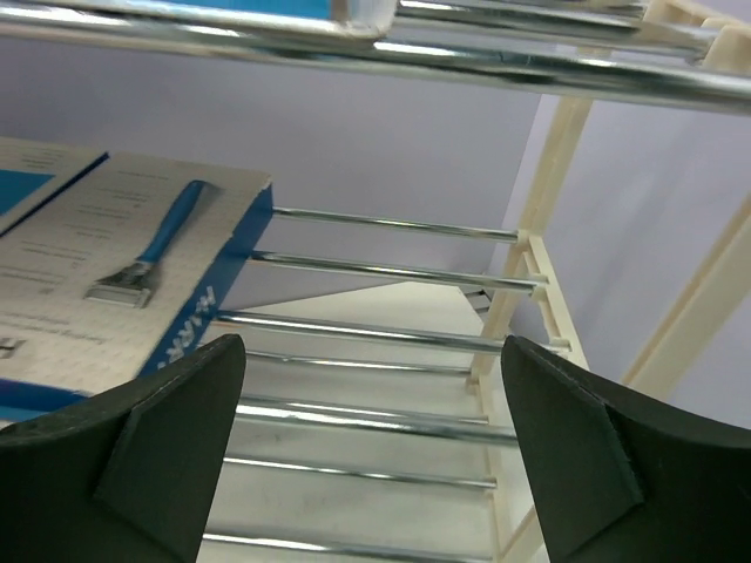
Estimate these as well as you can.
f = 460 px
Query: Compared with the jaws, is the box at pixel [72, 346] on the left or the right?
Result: left
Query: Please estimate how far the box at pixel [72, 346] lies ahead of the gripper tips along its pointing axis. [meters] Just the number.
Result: 0.019
